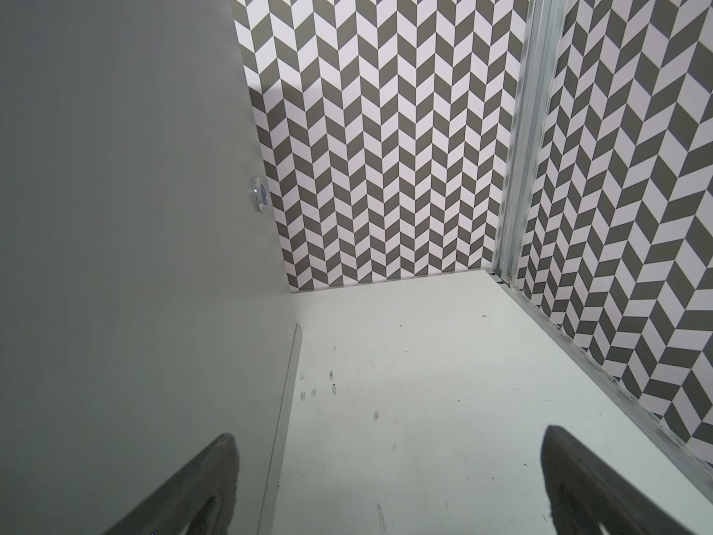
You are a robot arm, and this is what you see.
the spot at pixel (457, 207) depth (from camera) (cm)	48.2
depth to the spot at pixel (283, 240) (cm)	48.4
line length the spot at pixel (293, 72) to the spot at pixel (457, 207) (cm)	29.6
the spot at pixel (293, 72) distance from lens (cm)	40.0
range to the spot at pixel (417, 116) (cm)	42.7
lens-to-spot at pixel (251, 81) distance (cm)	40.2
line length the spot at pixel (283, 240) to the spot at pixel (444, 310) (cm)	26.7
